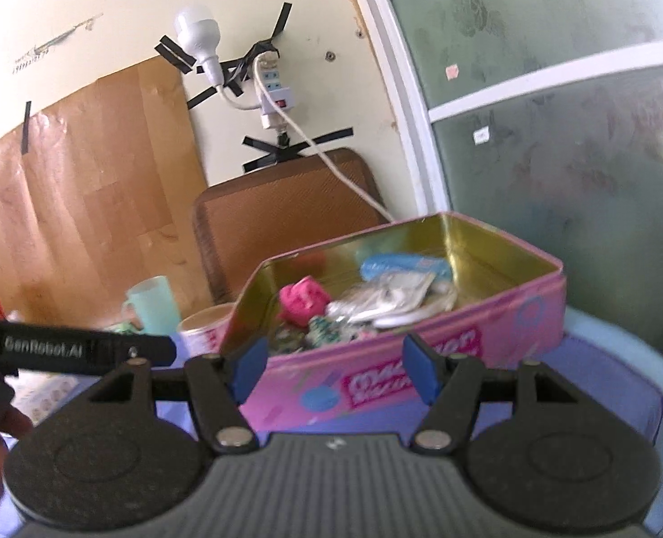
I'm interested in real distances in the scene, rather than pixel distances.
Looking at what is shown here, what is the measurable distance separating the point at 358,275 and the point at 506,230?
9.94 inches

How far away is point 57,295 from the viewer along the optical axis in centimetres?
56.4

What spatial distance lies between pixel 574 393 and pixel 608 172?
1.115ft

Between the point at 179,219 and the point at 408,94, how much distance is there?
1.682ft

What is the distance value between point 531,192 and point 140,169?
678 mm

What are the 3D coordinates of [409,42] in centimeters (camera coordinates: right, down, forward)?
(14.8, -43.1, 52.1)

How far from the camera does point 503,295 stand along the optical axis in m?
0.222

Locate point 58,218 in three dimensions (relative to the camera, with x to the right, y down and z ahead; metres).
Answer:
(-0.580, -0.102, 0.533)

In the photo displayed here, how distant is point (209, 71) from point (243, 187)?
0.231m

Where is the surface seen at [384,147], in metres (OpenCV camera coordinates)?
(0.113, -0.258, 0.677)

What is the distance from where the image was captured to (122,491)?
0.037 metres

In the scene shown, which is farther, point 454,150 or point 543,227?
point 454,150

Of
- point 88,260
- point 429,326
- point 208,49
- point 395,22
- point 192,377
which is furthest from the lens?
point 88,260

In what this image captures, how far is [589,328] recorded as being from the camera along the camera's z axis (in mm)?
238

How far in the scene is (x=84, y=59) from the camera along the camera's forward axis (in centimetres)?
47.4

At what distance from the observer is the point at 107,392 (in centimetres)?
6.7

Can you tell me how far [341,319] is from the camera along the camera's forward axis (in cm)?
32.6

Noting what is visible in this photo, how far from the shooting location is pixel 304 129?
2.073 ft

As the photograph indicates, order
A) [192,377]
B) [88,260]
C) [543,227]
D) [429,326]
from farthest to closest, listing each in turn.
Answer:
[88,260] > [543,227] > [429,326] > [192,377]

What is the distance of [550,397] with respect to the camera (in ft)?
0.228

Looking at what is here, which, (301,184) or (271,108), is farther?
(301,184)

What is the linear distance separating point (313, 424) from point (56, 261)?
67.4 centimetres

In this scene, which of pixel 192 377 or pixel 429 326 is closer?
pixel 192 377
